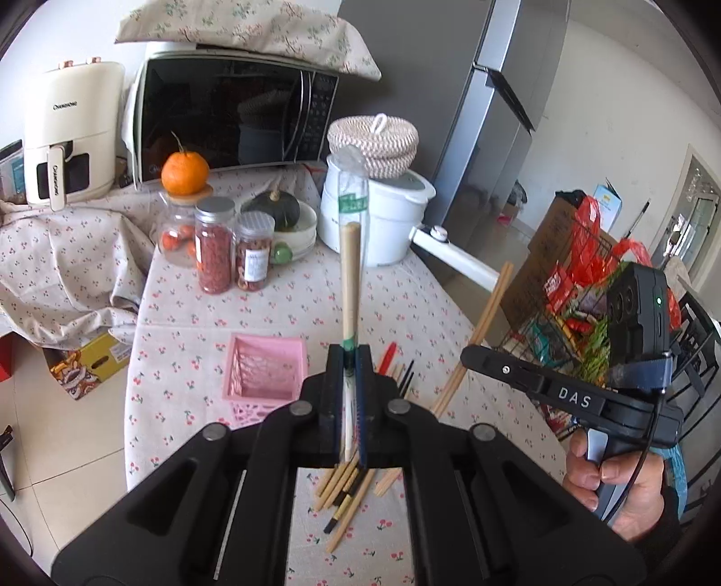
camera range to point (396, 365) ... 15.9 inches
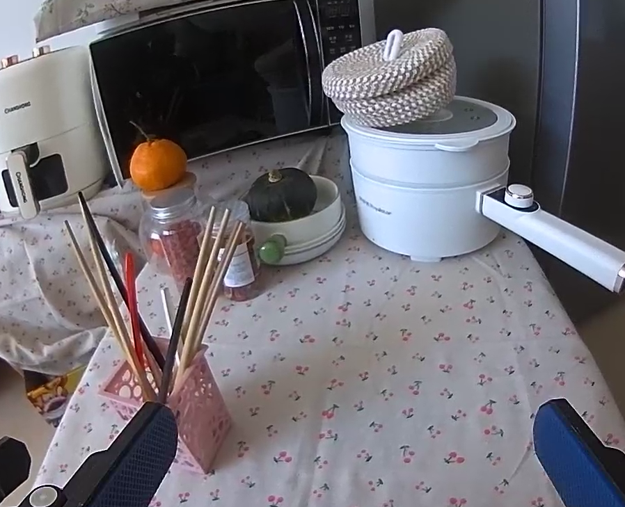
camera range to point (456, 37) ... 27.0 inches
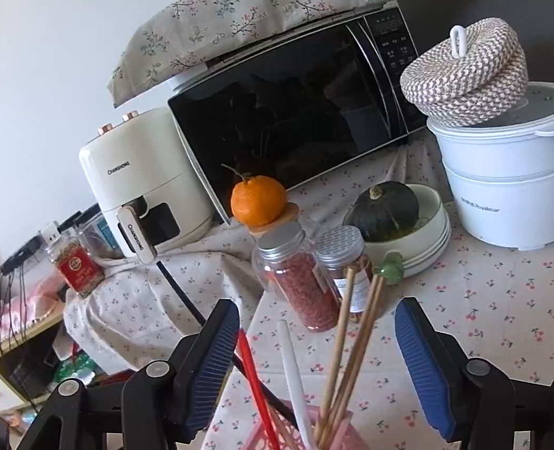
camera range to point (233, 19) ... 17.5 inches
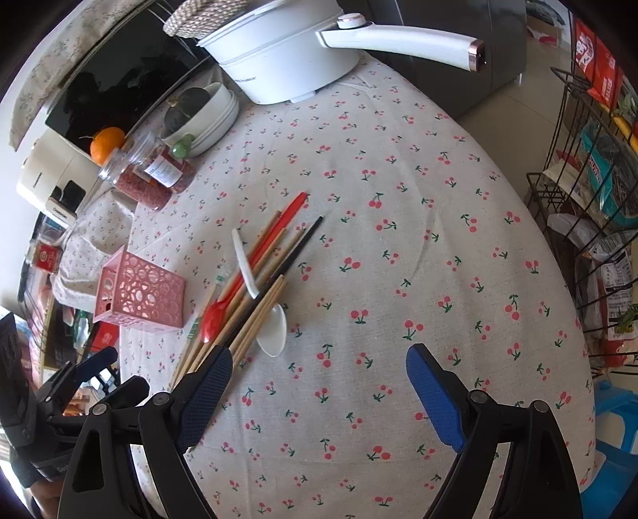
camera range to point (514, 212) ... 6.2 inches
